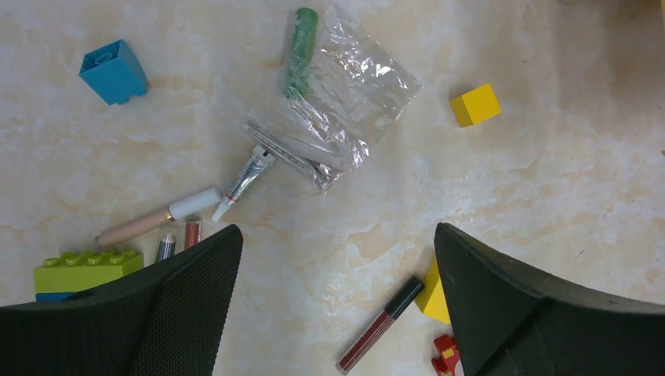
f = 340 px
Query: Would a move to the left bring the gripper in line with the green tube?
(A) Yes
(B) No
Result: (A)
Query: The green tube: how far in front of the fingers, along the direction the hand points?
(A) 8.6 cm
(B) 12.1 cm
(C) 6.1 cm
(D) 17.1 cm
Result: (D)
